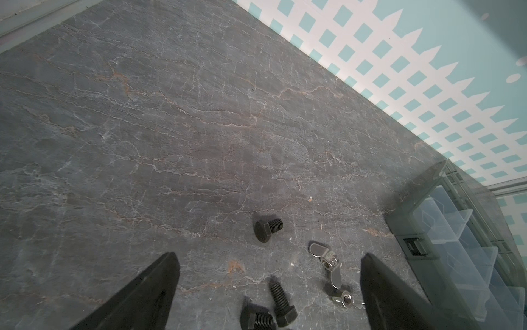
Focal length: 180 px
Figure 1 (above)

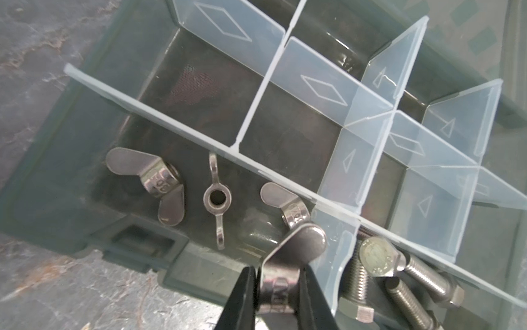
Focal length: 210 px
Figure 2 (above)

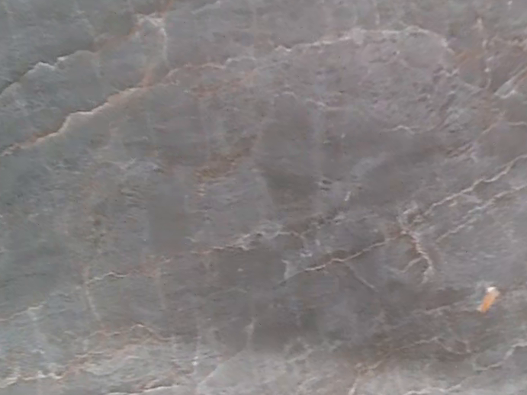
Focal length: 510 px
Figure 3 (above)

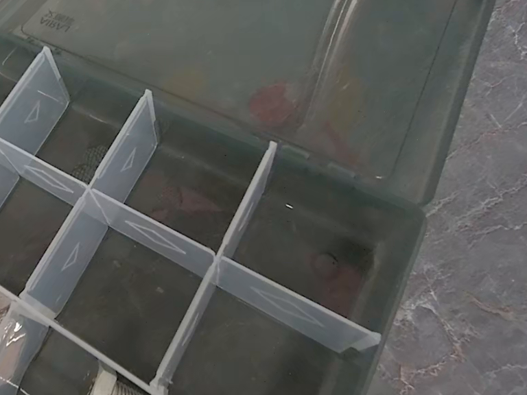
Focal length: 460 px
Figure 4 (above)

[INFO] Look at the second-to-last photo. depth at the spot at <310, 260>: 7 inches
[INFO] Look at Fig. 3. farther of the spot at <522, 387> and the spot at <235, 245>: the spot at <235, 245>
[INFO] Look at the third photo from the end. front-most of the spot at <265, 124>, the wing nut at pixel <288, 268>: the wing nut at pixel <288, 268>
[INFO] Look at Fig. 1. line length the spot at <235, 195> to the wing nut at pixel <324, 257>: 5 inches
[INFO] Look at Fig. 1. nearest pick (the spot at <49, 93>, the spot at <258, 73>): the spot at <49, 93>
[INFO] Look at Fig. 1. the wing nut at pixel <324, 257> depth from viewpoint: 9 inches
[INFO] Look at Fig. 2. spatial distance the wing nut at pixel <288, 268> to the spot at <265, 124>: 4 inches
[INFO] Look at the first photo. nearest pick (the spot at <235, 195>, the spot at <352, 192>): the spot at <235, 195>
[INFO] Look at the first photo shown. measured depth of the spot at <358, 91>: 21 inches
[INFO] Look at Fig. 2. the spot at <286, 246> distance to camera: 3 inches
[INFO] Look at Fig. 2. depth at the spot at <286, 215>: 6 inches
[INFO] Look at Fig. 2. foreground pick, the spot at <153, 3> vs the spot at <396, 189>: the spot at <153, 3>
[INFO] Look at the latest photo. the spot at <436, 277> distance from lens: 11 inches
